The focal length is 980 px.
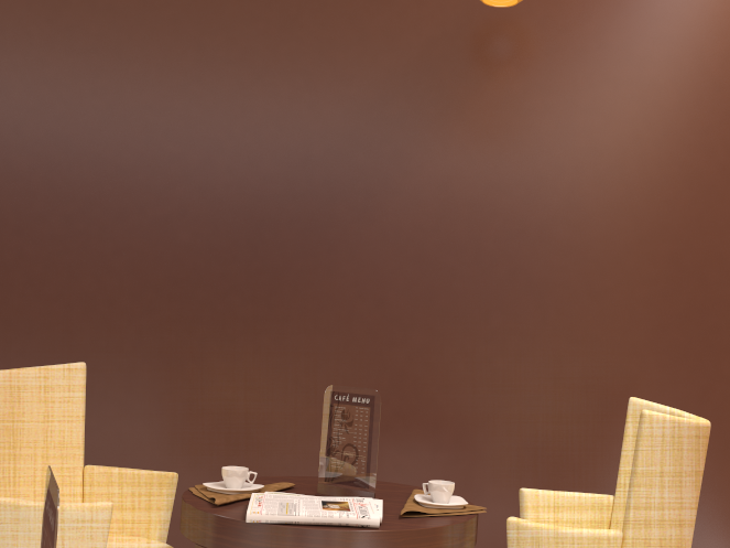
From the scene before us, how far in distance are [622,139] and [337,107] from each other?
4.18 feet

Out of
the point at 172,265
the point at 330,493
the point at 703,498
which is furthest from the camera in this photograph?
the point at 172,265

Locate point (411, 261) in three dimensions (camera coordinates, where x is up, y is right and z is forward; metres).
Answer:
(0.05, 0.21, 4.36)

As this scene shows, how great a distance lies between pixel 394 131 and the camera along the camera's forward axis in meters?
4.41

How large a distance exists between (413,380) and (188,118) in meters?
1.55

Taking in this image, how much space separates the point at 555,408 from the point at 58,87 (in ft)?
8.60

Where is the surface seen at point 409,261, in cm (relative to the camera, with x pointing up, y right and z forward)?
(5, 20, 436)

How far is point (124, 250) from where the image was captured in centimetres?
443

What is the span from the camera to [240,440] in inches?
172

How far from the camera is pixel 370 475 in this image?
288 cm

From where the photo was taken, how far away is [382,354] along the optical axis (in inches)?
171

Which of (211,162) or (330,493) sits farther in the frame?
(211,162)

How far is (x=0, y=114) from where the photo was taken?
444cm

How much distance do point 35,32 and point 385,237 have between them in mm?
1800

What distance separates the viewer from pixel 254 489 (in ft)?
9.41

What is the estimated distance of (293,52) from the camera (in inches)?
176

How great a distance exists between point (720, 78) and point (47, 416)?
3.05m

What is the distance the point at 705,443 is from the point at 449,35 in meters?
2.32

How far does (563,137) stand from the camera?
4304 millimetres

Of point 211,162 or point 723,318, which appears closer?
point 723,318

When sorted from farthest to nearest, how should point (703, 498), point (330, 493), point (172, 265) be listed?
point (172, 265) → point (703, 498) → point (330, 493)

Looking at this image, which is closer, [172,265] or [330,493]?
[330,493]

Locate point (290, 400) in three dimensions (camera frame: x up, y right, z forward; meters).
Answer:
(-0.57, -0.33, 4.37)
